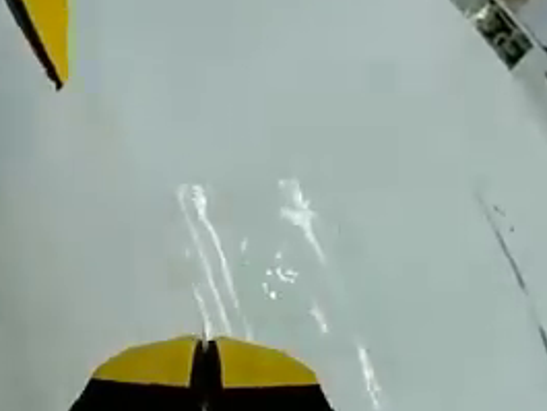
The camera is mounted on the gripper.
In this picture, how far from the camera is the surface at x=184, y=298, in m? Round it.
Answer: 0.22
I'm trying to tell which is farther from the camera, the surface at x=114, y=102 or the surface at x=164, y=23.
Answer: surface at x=164, y=23
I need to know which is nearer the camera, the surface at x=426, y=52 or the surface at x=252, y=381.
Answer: surface at x=252, y=381
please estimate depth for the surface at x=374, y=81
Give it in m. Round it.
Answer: 0.47
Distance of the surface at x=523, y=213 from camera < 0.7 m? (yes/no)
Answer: yes
